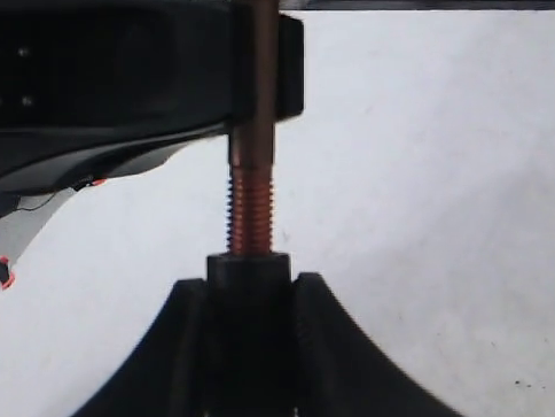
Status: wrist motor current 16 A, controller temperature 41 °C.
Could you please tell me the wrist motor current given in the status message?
16 A

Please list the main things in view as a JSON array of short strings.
["threaded metal rod", "black arm-like part", "black base with sloping sides", "pale speckled surface", "small red objects at the left"]

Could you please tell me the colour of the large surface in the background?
The large background surface is whitish grey.

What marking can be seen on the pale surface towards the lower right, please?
Small dark specks.

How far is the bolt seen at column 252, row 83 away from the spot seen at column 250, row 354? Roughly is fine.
2in

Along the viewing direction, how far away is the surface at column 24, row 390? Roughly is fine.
20in

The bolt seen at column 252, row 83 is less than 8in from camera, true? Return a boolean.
true

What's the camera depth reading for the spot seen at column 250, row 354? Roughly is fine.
4in

